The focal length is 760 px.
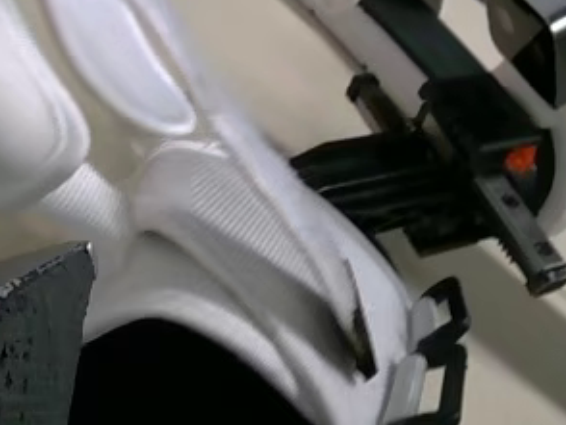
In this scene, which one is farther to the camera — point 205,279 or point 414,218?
point 414,218

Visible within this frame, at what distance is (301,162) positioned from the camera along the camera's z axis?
0.250m

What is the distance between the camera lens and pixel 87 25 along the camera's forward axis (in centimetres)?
19.9

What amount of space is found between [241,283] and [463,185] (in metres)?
0.128

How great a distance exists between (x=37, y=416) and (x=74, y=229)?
0.299ft

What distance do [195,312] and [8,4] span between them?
7.0cm

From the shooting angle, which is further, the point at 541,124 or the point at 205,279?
the point at 541,124

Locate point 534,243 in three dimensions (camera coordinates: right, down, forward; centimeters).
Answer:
(7.9, 1.0, 23.9)

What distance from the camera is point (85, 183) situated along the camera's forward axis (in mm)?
163

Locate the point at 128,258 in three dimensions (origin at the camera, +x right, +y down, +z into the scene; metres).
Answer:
(-0.033, 0.010, 0.163)

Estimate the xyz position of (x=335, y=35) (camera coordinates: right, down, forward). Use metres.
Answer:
(0.032, -0.106, 0.456)

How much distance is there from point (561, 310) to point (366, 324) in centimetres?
24.0

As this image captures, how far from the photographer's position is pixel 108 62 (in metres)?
0.201

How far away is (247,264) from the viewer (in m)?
0.158

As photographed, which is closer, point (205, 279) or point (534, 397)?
point (205, 279)

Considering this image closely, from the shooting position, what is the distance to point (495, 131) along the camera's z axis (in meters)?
0.252

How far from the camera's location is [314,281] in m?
0.164

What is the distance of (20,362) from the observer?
0.076 m

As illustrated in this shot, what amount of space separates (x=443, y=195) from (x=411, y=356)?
0.094m

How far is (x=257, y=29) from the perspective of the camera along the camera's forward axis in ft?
1.364
